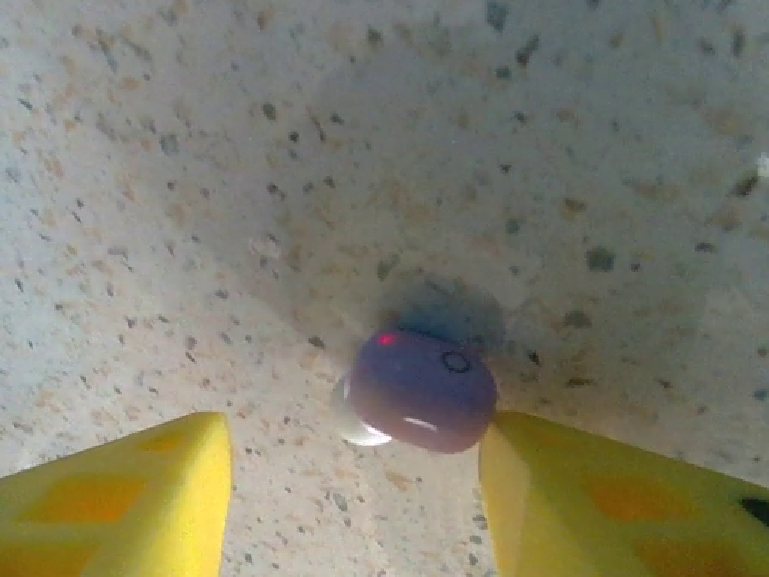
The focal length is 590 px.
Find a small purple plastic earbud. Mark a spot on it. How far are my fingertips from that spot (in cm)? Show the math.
Where the fingertips would meet: at (354, 442), depth ≈ 9.3 cm
Small purple plastic earbud: at (421, 391), depth ≈ 8.3 cm
Ahead = object depth − fingertip depth = 8.3 − 9.3 = -1.0 cm
Right of the fingertips ≈ 0.9 cm
Down from the fingertips ≈ -1.1 cm
Distance = √(ahead² + right² + down²) = √((-1.0)² + 0.9² + (-1.1)²) = 1.7 cm
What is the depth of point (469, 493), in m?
0.105
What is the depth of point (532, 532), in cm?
6.9
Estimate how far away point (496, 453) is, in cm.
8.4
